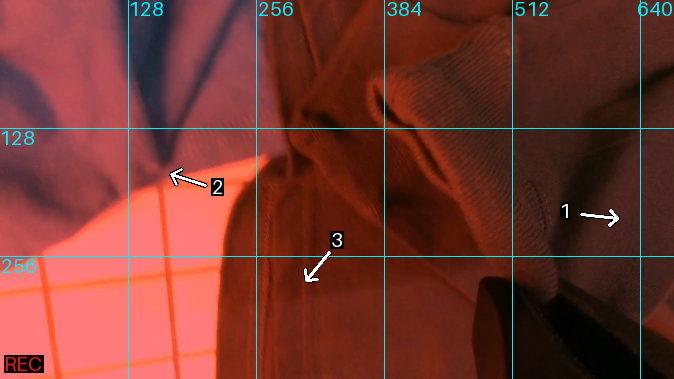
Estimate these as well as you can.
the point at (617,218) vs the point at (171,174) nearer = the point at (171,174)
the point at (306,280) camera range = 21 centimetres
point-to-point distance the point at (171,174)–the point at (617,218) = 20 centimetres
